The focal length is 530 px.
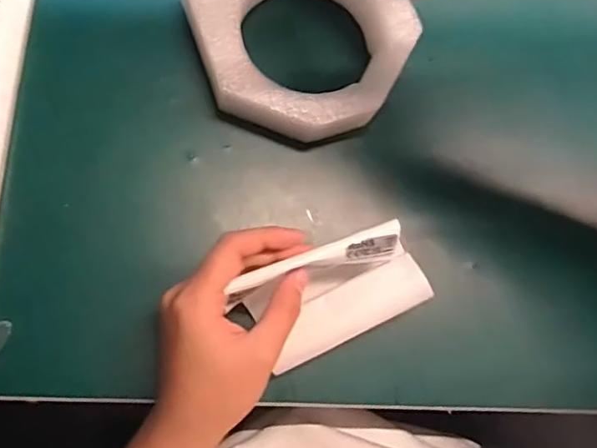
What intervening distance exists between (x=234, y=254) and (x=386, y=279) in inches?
3.73

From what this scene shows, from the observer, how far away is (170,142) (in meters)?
0.463

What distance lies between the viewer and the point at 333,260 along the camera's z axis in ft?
1.005

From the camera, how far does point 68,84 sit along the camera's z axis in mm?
413

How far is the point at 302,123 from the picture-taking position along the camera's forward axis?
346mm

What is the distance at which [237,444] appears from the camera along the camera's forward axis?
1.374 feet

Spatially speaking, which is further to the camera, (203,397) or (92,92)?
(92,92)

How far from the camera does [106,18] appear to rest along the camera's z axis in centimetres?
41.3

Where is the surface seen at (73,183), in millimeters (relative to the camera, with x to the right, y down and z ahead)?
(-192, -35, 424)

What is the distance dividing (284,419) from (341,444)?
0.053 metres

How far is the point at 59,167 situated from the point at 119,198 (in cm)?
5.9

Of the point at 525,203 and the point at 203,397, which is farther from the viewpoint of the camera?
the point at 525,203

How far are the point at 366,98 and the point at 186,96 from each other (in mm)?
181

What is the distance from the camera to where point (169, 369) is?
290 millimetres

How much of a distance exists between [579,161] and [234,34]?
290 mm

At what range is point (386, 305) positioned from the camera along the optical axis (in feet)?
1.071

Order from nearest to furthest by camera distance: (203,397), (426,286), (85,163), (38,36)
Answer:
(203,397) → (426,286) → (38,36) → (85,163)

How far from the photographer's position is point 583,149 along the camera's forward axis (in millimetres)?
437

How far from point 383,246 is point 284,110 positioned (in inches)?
4.26

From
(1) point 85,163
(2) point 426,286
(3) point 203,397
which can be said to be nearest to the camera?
(3) point 203,397

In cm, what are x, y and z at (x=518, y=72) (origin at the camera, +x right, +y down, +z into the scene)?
(16.2, -11.6, 41.4)

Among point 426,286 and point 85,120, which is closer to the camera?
point 426,286

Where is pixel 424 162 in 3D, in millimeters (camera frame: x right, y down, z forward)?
(101, -53, 453)
